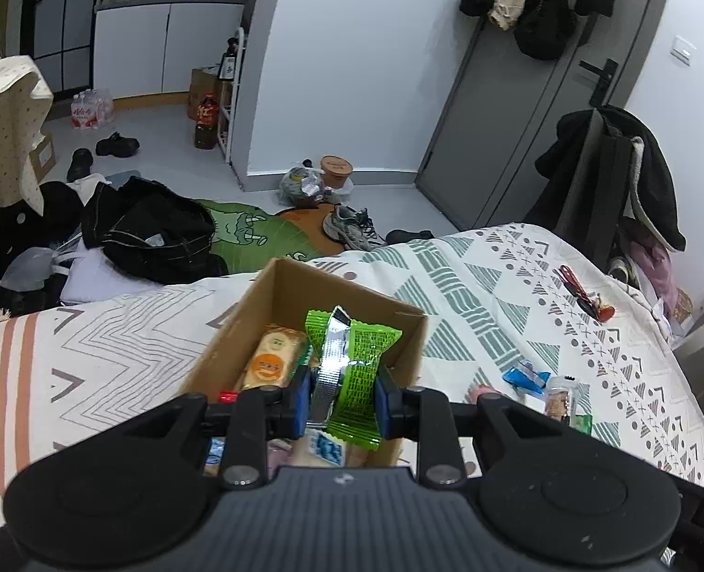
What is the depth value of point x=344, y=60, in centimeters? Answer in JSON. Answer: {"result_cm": 110.5}
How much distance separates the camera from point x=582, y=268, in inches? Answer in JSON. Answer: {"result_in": 25.0}
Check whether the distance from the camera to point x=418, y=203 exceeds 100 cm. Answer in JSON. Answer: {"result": true}
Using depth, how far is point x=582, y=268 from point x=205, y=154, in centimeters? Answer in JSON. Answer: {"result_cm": 157.2}
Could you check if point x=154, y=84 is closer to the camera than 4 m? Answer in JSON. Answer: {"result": true}
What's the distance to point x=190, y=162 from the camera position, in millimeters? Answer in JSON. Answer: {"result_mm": 1382}
